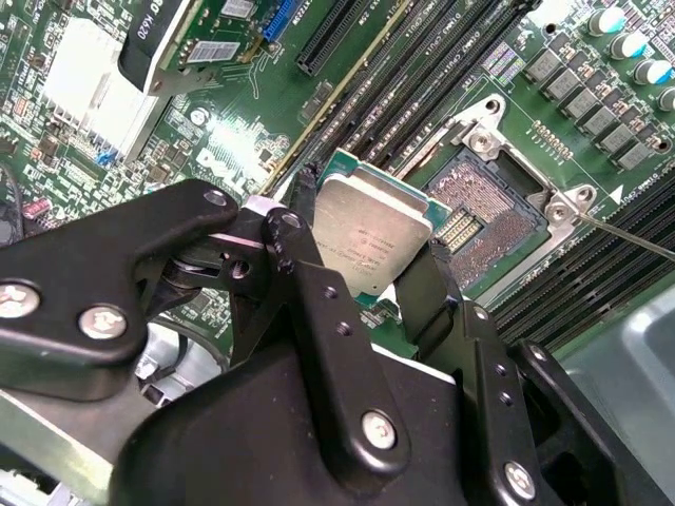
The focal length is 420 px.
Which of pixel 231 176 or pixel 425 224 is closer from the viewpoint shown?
pixel 425 224

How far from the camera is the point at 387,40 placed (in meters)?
0.160

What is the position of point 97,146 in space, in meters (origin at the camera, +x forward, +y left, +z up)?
(0.196, 0.113, 0.050)

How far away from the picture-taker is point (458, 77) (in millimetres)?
163

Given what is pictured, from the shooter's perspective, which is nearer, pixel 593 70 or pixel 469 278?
pixel 593 70

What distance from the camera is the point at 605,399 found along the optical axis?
0.182m

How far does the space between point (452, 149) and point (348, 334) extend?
0.123m

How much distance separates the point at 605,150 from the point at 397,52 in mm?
91

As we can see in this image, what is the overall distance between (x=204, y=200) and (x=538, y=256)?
0.505 feet

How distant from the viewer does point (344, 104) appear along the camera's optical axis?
0.172m

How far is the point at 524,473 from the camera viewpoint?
70 millimetres

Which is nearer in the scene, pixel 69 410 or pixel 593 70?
pixel 69 410

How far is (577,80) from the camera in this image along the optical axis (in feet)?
0.501

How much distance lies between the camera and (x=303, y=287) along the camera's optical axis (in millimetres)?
83

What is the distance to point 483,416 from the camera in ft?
0.258

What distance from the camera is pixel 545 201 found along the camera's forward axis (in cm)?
17.8

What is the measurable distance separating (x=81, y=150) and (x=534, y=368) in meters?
0.211

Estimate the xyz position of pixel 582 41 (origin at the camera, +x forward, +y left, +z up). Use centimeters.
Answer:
(15.3, -9.1, 7.8)

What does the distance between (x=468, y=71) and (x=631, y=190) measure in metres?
0.085

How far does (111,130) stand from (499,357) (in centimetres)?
18.0

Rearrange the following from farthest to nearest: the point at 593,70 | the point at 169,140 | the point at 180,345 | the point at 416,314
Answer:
1. the point at 180,345
2. the point at 169,140
3. the point at 593,70
4. the point at 416,314

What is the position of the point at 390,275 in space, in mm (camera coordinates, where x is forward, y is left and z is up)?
(152, -20, -9)

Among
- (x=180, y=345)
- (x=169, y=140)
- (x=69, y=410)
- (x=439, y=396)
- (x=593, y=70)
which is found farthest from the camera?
(x=180, y=345)
